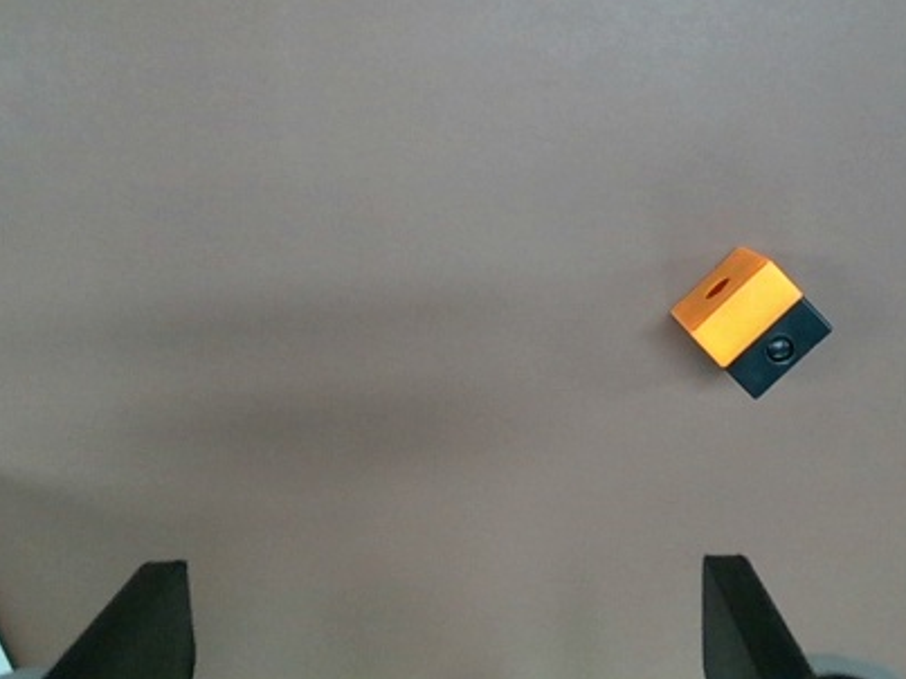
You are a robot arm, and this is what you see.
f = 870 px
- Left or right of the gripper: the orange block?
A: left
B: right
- B
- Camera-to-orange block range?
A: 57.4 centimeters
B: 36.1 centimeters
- A
